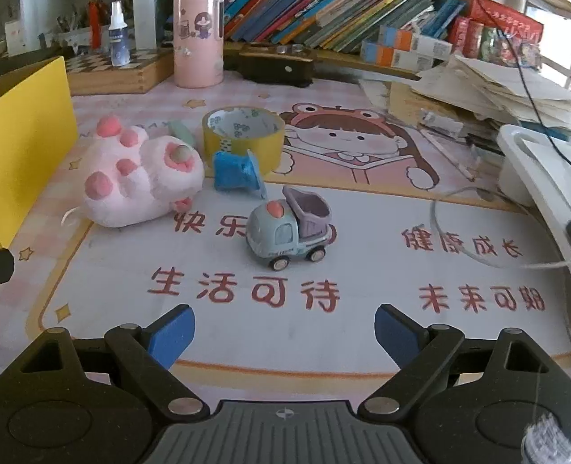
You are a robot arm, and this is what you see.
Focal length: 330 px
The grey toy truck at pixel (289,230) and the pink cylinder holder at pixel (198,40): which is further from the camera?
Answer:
The pink cylinder holder
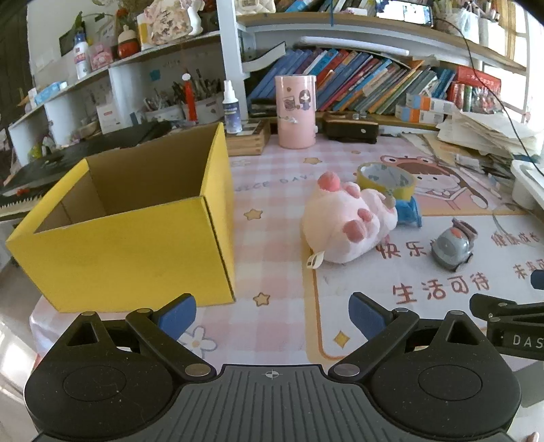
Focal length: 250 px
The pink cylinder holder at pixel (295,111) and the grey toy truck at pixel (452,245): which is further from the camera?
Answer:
The pink cylinder holder
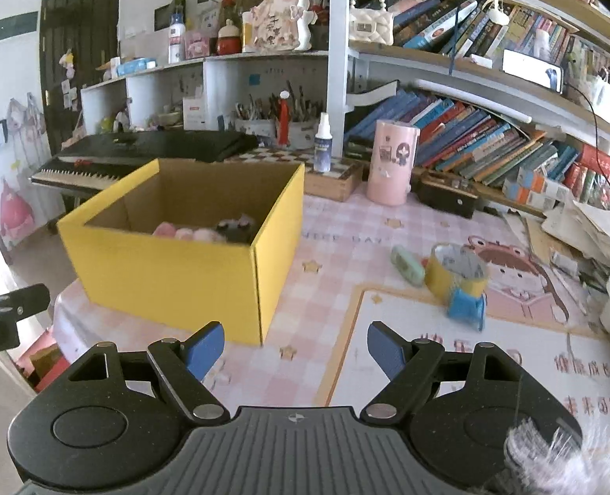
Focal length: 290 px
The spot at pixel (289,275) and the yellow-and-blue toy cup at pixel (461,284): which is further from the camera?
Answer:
The spot at pixel (289,275)
